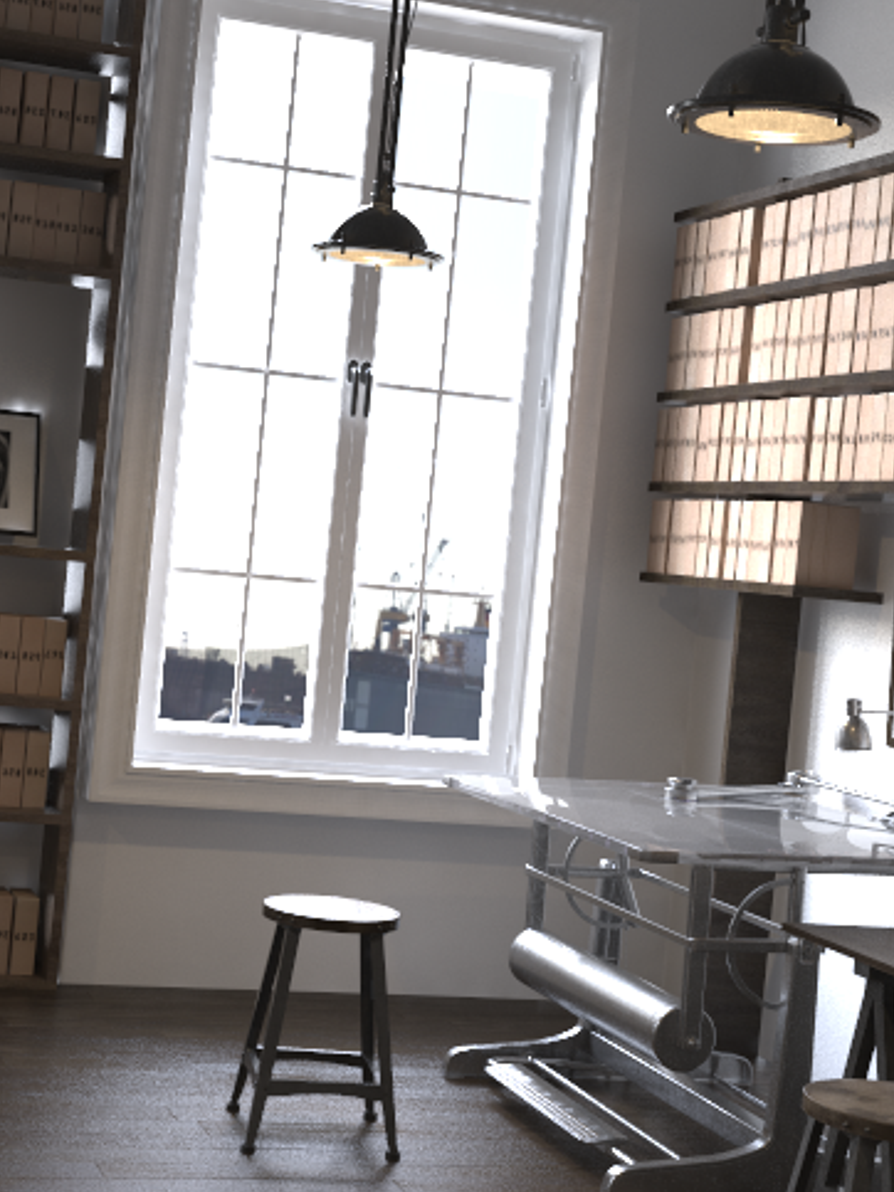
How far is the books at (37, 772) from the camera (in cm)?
634.6
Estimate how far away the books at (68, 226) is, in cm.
630.8
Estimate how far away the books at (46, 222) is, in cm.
628.6
